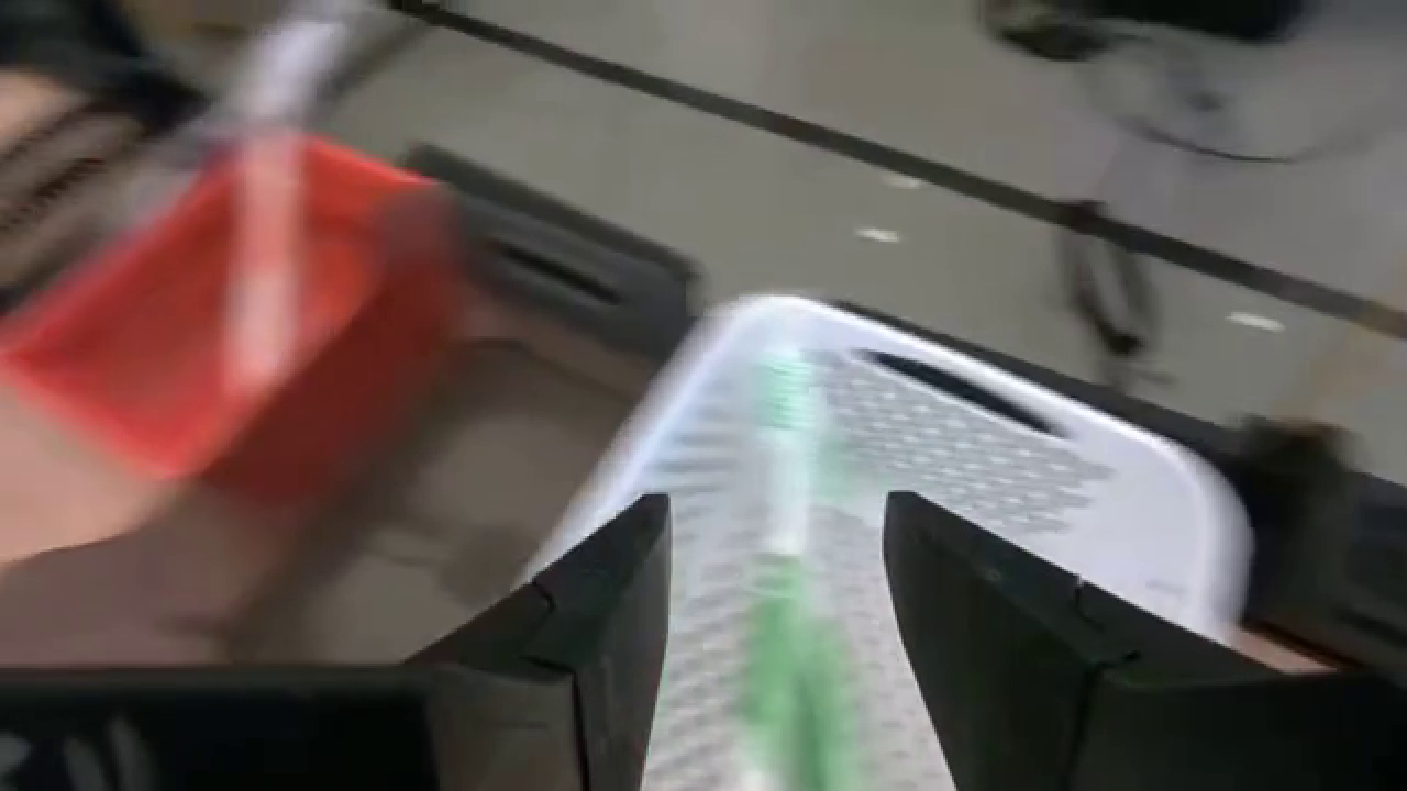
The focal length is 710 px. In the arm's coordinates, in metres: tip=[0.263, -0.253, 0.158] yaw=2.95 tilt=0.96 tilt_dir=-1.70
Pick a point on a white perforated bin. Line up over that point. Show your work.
White perforated bin: at (1082, 486)
Where the gripper would land: (783, 718)
Error right in the image ~ 0.092 m
Error up in the image ~ 0.050 m
Image right, in the arm's axes = (cos(yaw), sin(yaw)) = (cos(2.95), sin(2.95)) = (-0.982, 0.190)
Image up, in the arm's axes = (-sin(yaw), cos(yaw)) = (-0.190, -0.982)
Move = error right * image right + error up * image up = 0.092 * (-0.982, 0.190) + 0.050 * (-0.190, -0.982) = (-0.100, -0.032) m
New position = tip + move = (0.263, -0.253) + (-0.100, -0.032) = (0.163, -0.285) m
Distance to move = sqrt((-0.100)**2 + (-0.032)**2) = 0.105 m
Lined up already (within 0.02 m)? 0.105 >= 0.02, so no
